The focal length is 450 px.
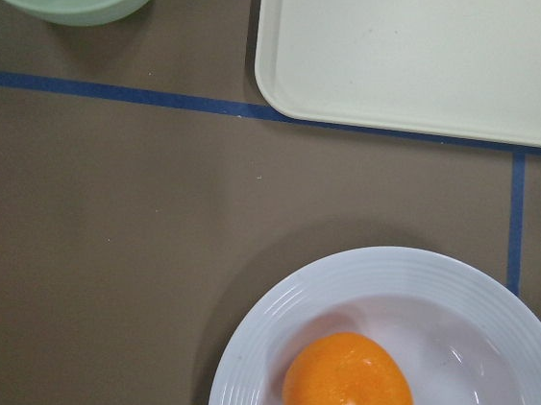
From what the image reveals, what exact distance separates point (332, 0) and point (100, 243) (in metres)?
0.238

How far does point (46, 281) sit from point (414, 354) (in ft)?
0.827

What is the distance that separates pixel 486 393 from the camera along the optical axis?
30.5cm

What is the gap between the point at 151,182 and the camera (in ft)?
1.011

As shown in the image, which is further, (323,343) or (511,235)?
(511,235)

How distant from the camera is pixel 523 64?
1.096ft

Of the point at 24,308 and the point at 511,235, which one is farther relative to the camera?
the point at 511,235

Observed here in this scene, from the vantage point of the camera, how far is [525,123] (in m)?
0.331

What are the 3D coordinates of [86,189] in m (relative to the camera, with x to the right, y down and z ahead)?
(-0.125, -0.009, 0.304)

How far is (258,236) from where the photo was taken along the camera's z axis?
0.311 m

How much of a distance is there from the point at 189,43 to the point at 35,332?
22.2 centimetres

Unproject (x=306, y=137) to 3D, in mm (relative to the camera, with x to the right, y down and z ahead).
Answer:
(25, -46, 319)

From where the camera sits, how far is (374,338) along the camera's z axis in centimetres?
29.4

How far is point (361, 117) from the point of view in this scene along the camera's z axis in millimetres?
317

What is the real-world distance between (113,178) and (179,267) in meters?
0.075

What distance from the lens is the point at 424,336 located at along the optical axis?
0.302 metres

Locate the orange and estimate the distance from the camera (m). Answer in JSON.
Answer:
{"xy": [347, 384], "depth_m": 0.254}
